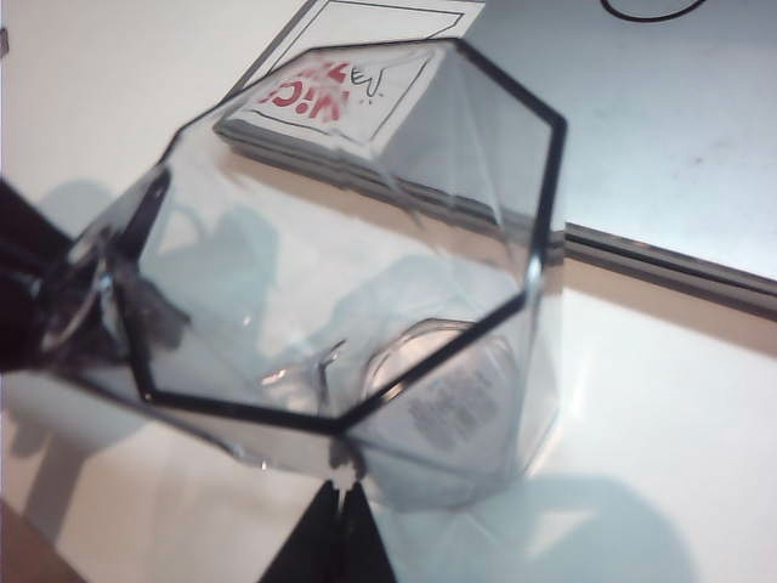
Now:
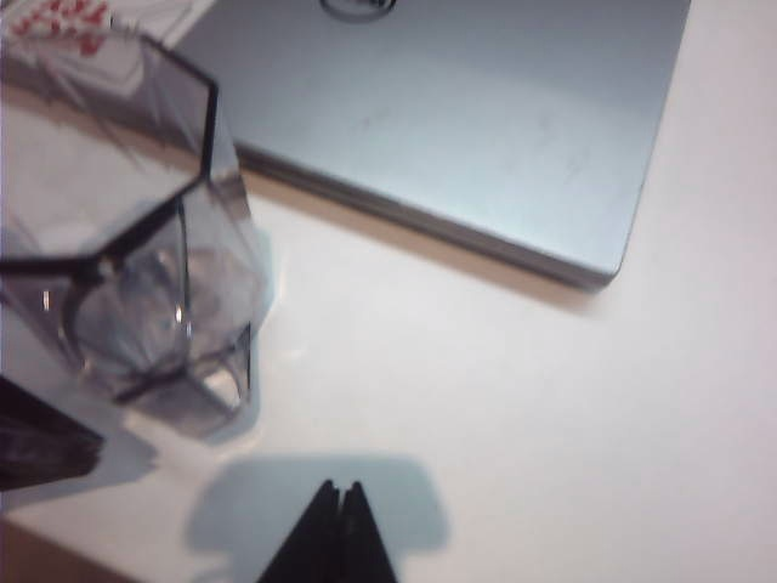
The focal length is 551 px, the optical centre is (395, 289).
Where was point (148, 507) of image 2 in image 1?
out of view
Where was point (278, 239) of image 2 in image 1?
[565, 338]
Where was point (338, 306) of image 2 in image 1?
[671, 446]
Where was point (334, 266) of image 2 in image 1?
[656, 380]
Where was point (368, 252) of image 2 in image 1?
[708, 357]
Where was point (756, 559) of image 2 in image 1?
out of view
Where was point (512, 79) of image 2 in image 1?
out of view
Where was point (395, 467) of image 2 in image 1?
out of view
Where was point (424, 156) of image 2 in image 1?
out of view
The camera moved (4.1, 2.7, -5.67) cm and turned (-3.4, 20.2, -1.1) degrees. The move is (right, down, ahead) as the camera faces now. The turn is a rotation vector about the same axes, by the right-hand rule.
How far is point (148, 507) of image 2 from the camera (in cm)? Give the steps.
Match in image 1: out of view, so can't triangulate
Depth by eye ≈ 18.9 cm
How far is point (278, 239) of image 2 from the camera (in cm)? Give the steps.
Match in image 1: (565, 338)
Lens distortion: small
Without the rotation = (565, 338) rotated by (3.4, -20.2, 1.1) degrees = (365, 305)
Shift in x = 365 - 278 = 87 px
Pixels from centre = 365 - 395 = -30 px
Depth = (focal length * move right - pixels from centre * move ahead) / shift = (551 * 4.1 - (-30) * (-5.67)) / 87 = (2259.1 - 170.1) / 87 = 2089 / 87 = 24.0 cm
